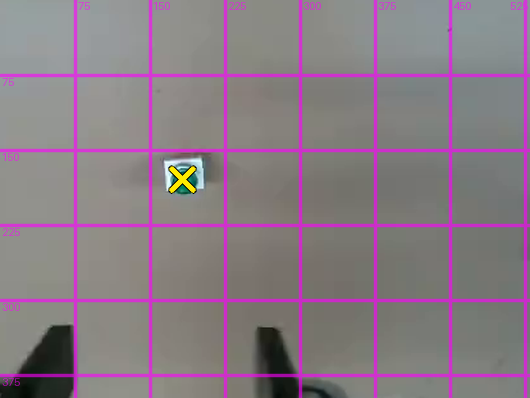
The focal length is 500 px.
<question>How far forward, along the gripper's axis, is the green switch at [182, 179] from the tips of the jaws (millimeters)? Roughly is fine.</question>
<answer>310</answer>
